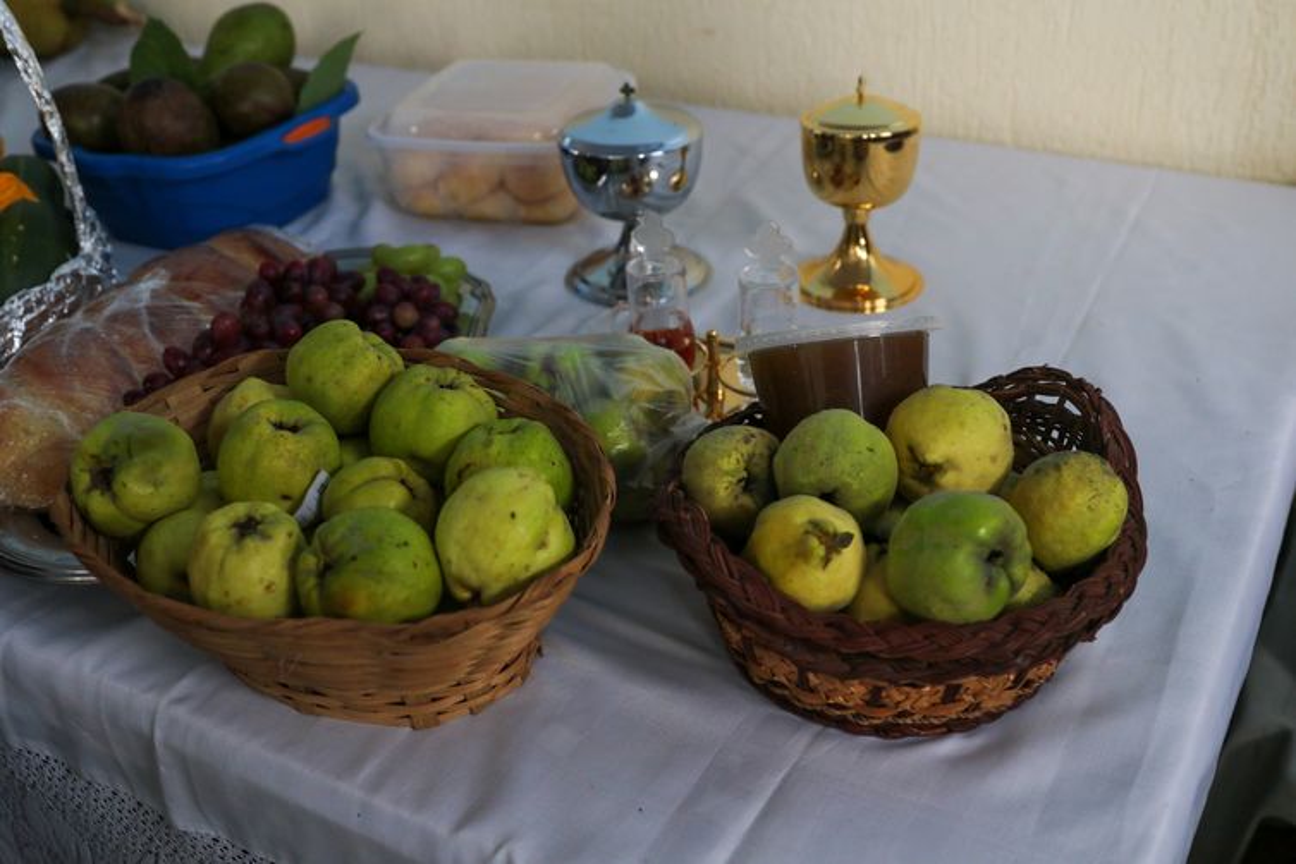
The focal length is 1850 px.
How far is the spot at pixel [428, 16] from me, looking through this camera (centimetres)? 220.4
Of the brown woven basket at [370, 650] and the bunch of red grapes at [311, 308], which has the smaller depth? brown woven basket
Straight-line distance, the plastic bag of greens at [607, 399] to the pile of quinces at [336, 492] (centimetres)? 23.5
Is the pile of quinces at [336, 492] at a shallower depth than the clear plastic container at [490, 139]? yes
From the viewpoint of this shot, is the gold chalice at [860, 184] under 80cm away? no
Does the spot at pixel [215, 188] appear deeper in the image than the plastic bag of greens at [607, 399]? yes
